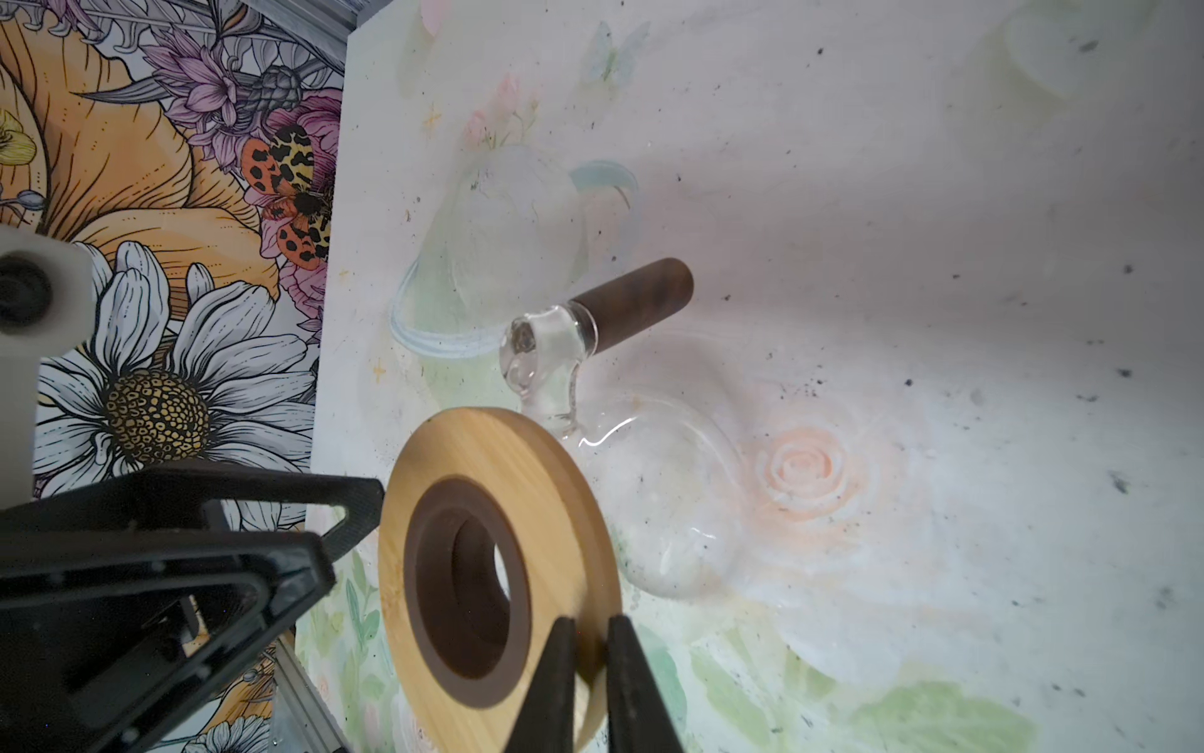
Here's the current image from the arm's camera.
Measured from the camera, the dark wooden handle at (649, 293) is 162 millimeters away.
The physical width of the dark wooden handle at (649, 293) comes out to 21 millimeters.
